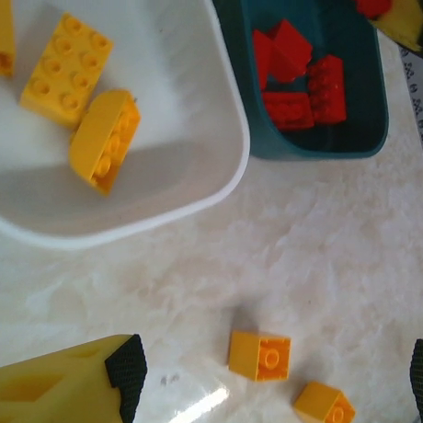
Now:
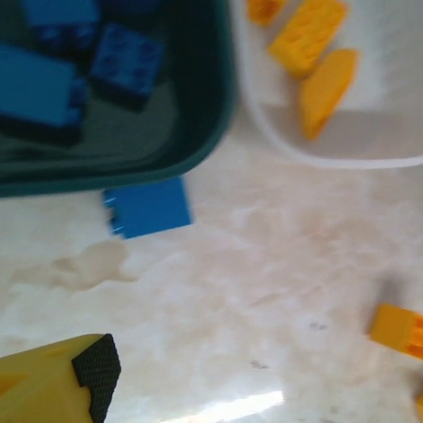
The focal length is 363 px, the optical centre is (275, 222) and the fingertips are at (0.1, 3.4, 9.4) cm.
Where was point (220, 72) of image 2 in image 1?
out of view
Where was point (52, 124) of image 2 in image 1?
out of view
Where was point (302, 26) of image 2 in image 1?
[53, 72]
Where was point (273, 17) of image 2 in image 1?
[15, 65]
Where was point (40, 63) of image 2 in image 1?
out of view
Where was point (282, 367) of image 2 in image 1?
out of view
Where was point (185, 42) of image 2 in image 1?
out of view
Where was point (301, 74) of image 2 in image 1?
[70, 124]
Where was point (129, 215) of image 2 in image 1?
out of view
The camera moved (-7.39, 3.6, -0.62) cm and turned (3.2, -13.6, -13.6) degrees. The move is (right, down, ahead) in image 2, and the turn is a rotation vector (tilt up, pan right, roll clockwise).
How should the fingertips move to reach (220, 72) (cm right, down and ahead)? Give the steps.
Match in image 1: out of view, so can't triangulate
Depth ≈ 18.4 cm
Right of the camera = (x - centre x) × depth / focal length = (220 - 275) × 18.4 / 363 = -2.8 cm
Down from the camera = (y - centre y) × depth / focal length = (72 - 222) × 18.4 / 363 = -7.6 cm
Offset = (right, down, depth) - fingertips = (-2.8, -7.6, 18.4) - (0.1, 3.4, 9.4) = (-2.9, -11.0, 9.0) cm
Between the fingers? no
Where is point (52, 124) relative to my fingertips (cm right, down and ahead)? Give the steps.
Match in image 1: out of view, so can't triangulate
Depth ≈ 17.7 cm
Right of the camera ≈ -11.0 cm
Down from the camera ≈ -4.9 cm
Offset = (right, down, depth) - fingertips = (-11.0, -4.9, 17.7) - (0.1, 3.4, 9.4) = (-11.1, -8.3, 8.3) cm
Between the fingers? no
